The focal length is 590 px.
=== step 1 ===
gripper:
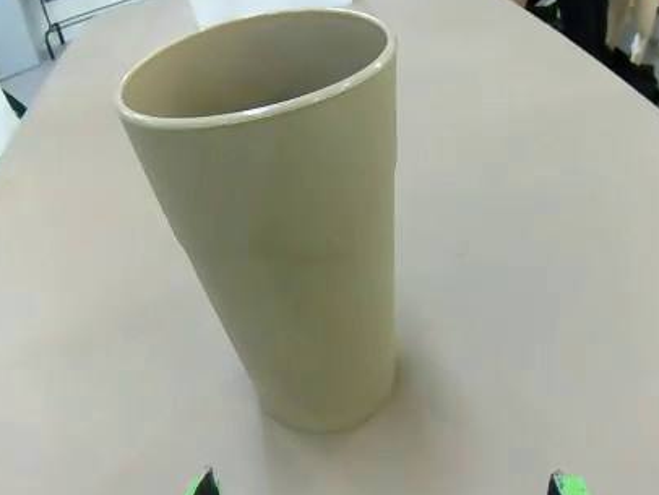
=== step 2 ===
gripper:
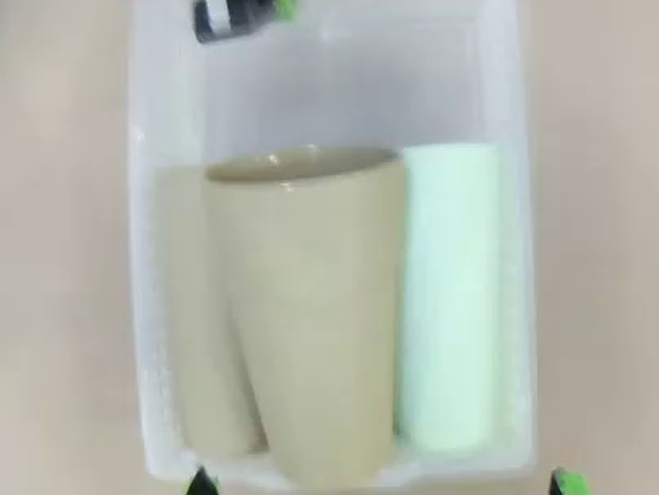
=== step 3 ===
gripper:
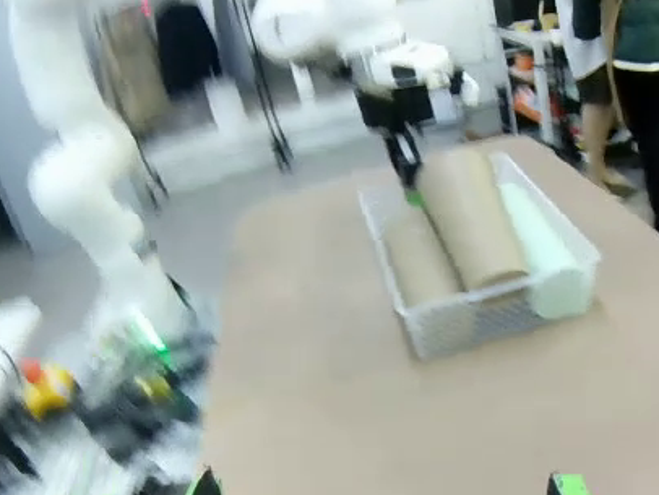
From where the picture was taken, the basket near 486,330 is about 22.7 inches away.
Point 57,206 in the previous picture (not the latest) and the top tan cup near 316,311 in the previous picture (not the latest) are 10.9 inches apart.
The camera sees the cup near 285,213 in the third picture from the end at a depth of 6.5 inches.
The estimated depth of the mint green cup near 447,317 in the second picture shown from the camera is 10.9 inches.
